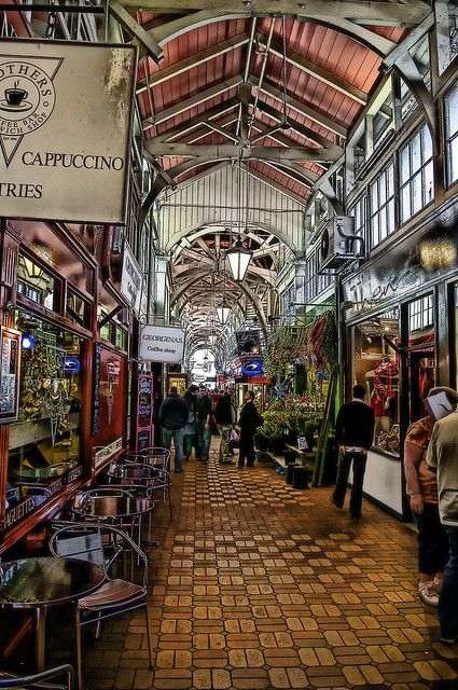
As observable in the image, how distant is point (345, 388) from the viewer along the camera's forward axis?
9.68 metres

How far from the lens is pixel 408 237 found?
691cm

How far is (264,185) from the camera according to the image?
49.2 ft

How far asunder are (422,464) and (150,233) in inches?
390

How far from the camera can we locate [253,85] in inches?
394

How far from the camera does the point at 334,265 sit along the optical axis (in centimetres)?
945

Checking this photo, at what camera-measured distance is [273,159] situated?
9.70m

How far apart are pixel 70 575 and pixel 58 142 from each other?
228 centimetres

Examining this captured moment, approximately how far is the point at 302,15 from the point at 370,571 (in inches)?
235

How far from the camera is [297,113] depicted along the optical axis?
1043 centimetres

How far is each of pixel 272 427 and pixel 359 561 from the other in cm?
648

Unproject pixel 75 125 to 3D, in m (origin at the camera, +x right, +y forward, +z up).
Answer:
(-0.83, 2.87, 1.19)

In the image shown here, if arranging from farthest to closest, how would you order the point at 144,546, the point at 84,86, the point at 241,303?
the point at 241,303 > the point at 144,546 > the point at 84,86

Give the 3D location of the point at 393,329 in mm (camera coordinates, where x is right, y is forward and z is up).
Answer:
(2435, 7824, 231)

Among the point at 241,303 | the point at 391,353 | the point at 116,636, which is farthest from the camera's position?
the point at 241,303

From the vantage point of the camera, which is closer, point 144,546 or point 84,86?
point 84,86

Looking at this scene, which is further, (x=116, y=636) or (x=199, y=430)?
(x=199, y=430)

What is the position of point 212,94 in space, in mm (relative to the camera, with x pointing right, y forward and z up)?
(-301, 9852, 4659)

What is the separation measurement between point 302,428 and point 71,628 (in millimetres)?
7246

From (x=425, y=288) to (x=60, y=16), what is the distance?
4816mm

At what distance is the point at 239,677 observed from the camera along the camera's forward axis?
3186 mm

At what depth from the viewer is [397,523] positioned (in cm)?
680
